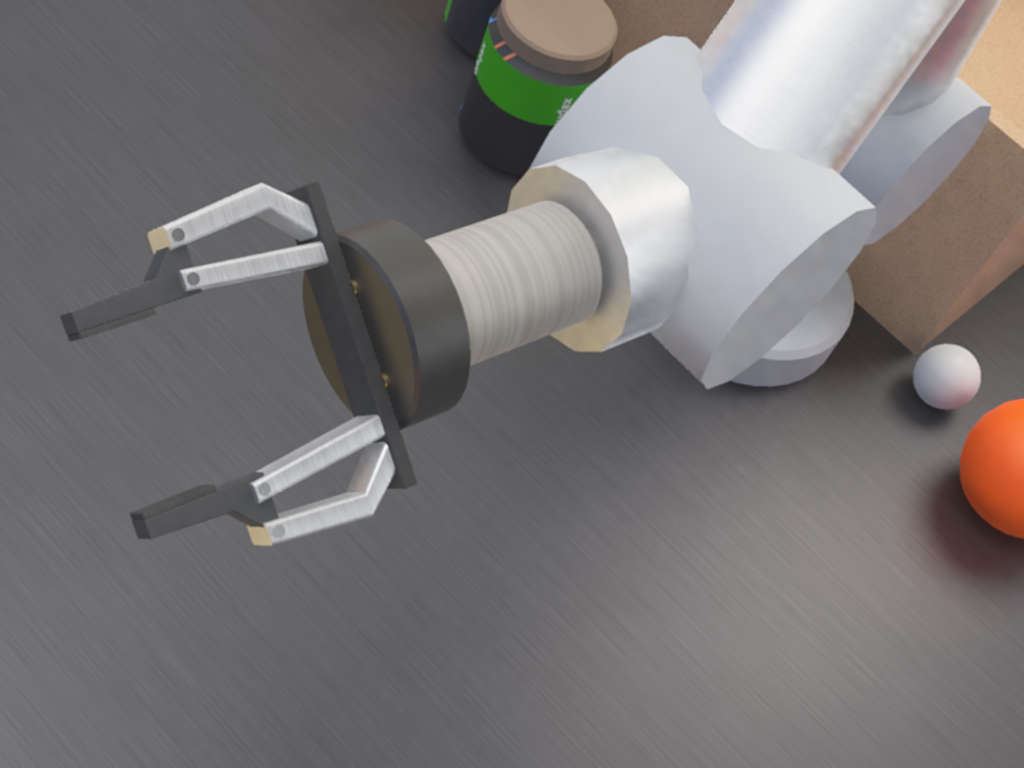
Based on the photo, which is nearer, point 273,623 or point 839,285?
point 273,623

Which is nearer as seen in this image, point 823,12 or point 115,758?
point 823,12

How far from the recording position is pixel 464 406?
0.906 meters

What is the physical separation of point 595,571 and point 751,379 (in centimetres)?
17.0

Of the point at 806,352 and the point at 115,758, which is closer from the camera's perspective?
the point at 115,758

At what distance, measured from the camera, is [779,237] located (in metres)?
0.602

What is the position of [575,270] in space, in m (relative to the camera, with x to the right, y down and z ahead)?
(0.023, -0.042, 0.594)

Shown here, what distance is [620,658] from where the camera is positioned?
2.754ft

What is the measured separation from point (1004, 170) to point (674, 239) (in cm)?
38.0

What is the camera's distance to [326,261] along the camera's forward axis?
555 millimetres

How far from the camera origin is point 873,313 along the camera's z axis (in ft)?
3.373

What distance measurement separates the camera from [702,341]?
618 mm

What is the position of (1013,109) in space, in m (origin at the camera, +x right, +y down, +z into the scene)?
(0.367, -0.201, 1.186)

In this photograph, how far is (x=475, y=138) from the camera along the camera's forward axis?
39.62 inches

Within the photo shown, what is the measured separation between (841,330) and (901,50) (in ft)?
1.177

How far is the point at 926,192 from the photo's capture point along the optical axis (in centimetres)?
88.9

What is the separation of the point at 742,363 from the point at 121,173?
43.5 cm
